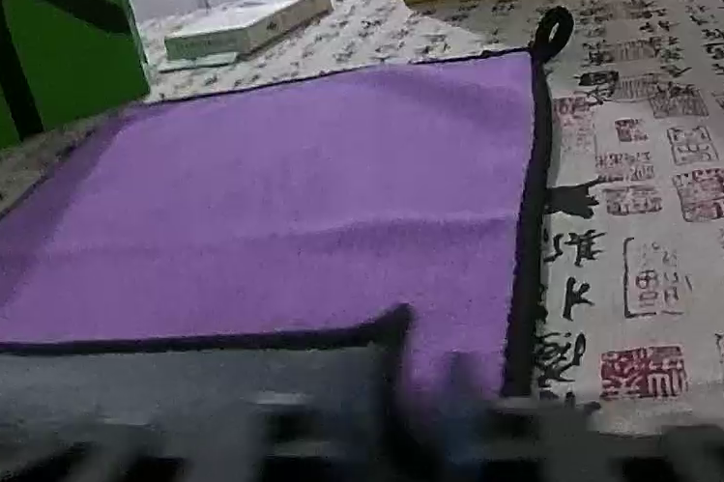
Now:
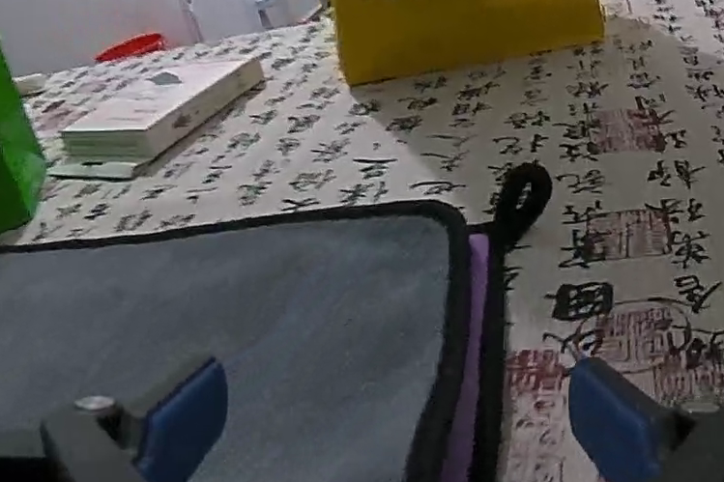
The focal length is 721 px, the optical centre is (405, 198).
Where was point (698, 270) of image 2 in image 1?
[676, 63]
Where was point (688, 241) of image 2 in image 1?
[669, 52]
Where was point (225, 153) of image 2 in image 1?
[313, 43]
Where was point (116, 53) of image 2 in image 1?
hidden
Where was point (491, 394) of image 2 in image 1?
[544, 106]
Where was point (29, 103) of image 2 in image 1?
hidden
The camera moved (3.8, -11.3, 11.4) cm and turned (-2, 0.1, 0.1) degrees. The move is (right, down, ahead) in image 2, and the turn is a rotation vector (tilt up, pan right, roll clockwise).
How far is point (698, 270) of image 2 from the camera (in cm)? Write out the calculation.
In image 1: (676, 63)
Lens distortion: too large to triangulate
Depth by eye ~ 24.9 cm
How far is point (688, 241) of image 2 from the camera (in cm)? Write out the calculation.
In image 1: (669, 52)
Lens distortion: too large to triangulate
Depth by eye ~ 26.7 cm
